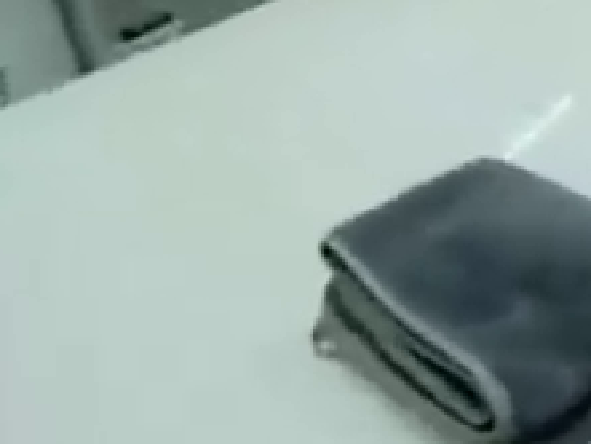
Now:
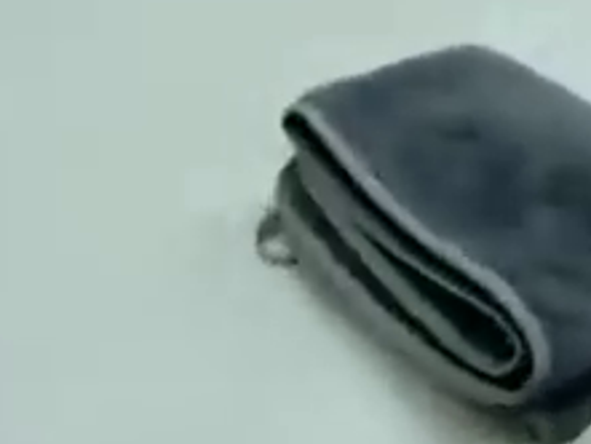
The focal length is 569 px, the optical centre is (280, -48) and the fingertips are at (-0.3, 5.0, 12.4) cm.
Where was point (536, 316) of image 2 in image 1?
[502, 384]
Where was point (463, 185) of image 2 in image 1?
[458, 288]
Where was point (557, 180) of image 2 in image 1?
[538, 273]
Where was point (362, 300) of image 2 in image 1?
[392, 379]
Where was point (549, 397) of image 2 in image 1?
[522, 439]
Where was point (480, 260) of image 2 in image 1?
[465, 347]
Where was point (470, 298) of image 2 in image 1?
[459, 374]
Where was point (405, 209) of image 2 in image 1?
[410, 313]
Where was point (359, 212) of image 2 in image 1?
[379, 317]
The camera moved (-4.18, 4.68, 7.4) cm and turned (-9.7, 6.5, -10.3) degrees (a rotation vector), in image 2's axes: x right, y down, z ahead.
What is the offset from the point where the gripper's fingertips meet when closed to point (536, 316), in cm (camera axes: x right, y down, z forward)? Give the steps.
In image 1: (502, 384)
Lens distortion: large, but it mostly cancels out here
Corrected for the turn = (502, 384) rotated by (9.7, -6.5, 10.3) degrees = (351, 261)
Disparity in x = 351 - 536 = -185 px
Pixels from centre = 351 - 280 = 71 px
Depth = (focal length · move right - pixels from centre · move ahead) / disparity = (569 · (-4.18) - 71 · 7.4) / (-185) = (-2378.42 - 525.4) / (-185) = -2903.82 / (-185) = 15.7 cm
Right of the camera ≈ 9.2 cm
Down from the camera ≈ 13.0 cm
From the fingertips = (right, down, depth) - fingertips = (9.2, 13.0, 15.7) - (-0.3, 5.0, 12.4) = (9.5, 8.0, 3.3) cm
Between the fingers? no
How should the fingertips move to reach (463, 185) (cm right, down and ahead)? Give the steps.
In image 1: (458, 288)
Lens distortion: large, but it mostly cancels out here
Corrected for the turn = (458, 288) rotated by (9.7, -6.5, 10.3) degrees = (330, 181)
Disparity in x = 330 - 463 = -133 px
Pixels from centre = 330 - 280 = 50 px
Depth = (focal length · move right - pixels from centre · move ahead) / disparity = (569 · (-4.18) - 50 · 7.4) / (-133) = (-2378.42 - 370) / (-133) = -2748.42 / (-133) = 20.7 cm
Right of the camera ≈ 7.4 cm
Down from the camera ≈ 9.4 cm
From the fingertips = (right, down, depth) - fingertips = (7.4, 9.4, 20.7) - (-0.3, 5.0, 12.4) = (7.7, 4.4, 8.3) cm
Between the fingers? no
